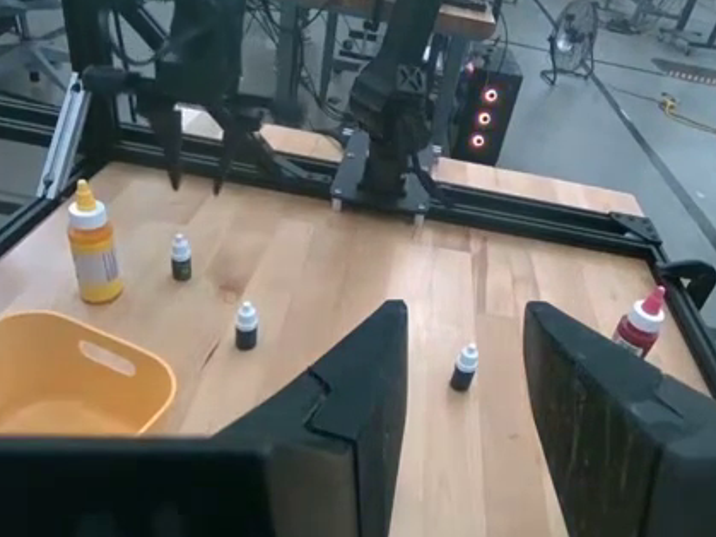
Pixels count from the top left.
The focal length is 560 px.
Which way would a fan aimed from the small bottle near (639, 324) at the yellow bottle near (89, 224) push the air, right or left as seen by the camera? left
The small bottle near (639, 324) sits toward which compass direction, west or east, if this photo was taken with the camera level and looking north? east
